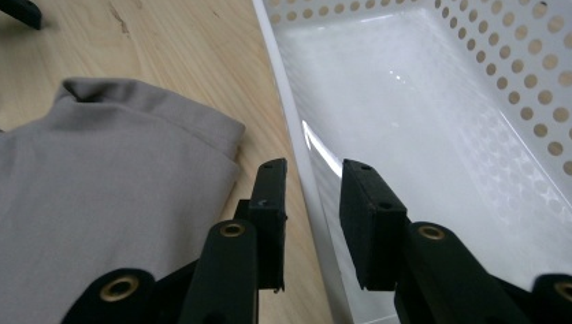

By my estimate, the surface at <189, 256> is 156 mm from the camera.
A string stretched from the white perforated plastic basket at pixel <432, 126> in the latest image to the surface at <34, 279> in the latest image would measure 248 mm.
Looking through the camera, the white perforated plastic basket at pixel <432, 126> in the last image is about 212 mm away.
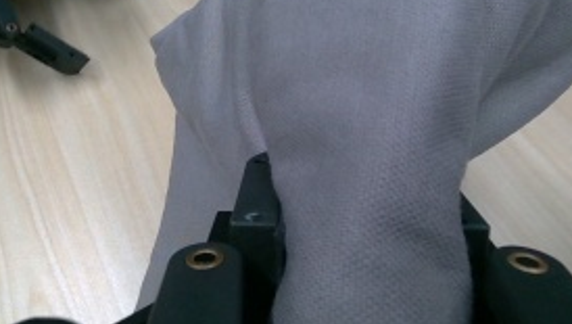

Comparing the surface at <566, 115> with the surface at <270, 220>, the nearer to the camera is the surface at <270, 220>.
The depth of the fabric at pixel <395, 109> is 71 mm.
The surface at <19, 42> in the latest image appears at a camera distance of 288 mm.
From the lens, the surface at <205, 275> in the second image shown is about 67 mm away.
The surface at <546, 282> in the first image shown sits 57 mm from the camera.
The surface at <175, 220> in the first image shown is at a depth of 154 mm.
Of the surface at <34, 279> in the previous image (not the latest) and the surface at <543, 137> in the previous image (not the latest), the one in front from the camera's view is the surface at <34, 279> in the previous image (not the latest).
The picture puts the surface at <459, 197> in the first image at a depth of 184 mm.
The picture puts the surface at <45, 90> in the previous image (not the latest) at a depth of 244 mm.
